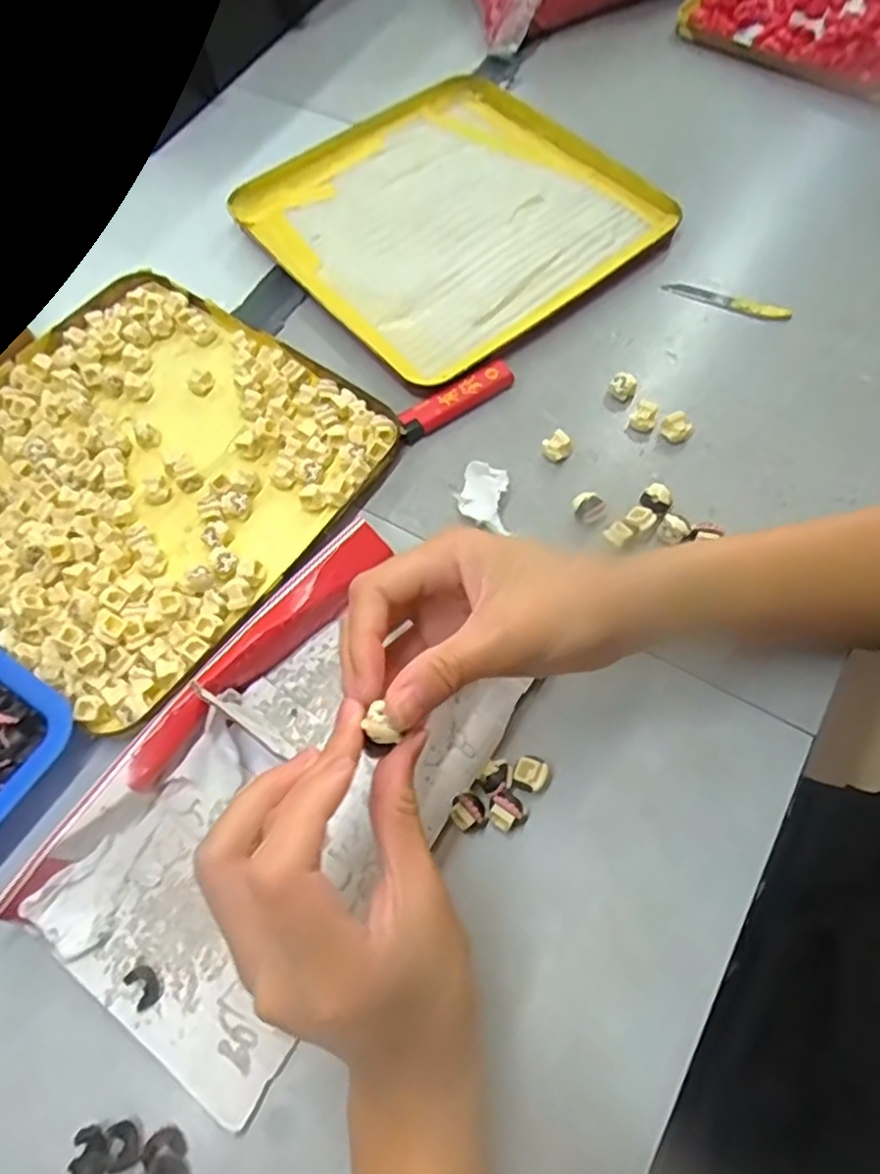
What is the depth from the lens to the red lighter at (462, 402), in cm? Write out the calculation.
Edges: (400, 432), (510, 370)
Actual size across the view ≈ 7.8 cm
Size in the image = √((510 - 400)² + (432 - 370)²) = 126 px
Focal length ≈ 680 px
Depth = focal length · actual size / size in the image = 680 · 7.8 / 126 = 42.1 cm
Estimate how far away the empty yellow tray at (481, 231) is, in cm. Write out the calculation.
Edges: (229, 199), (679, 222)
Actual size across the view ≈ 31.8 cm
Size in the image = √((679 - 229)² + (222 - 199)²) = 451 px
Depth = focal length · actual size / size in the image = 680 · 31.8 / 451 = 47.9 cm
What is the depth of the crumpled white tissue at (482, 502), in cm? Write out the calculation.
Edges: (482, 461), (482, 527)
Actual size across the view ≈ 3.7 cm
Size in the image = 527 - 461 = 66 px
Depth = focal length · actual size / size in the image = 680 · 3.7 / 66 = 38.1 cm
